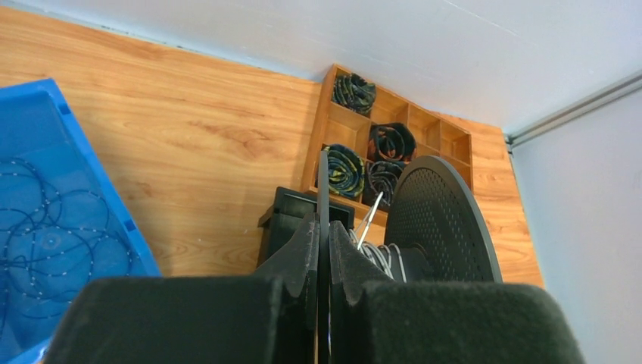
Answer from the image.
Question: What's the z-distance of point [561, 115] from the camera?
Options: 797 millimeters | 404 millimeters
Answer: 797 millimeters

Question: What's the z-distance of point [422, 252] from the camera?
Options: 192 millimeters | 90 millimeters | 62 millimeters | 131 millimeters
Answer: 192 millimeters

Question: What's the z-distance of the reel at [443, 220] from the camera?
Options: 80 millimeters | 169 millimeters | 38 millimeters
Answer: 169 millimeters

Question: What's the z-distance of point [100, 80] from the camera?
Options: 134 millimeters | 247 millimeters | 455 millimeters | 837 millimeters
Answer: 455 millimeters

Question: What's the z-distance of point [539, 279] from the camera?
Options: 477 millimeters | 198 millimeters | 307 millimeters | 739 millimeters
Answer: 739 millimeters

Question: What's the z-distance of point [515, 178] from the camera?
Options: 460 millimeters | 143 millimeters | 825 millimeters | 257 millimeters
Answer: 825 millimeters

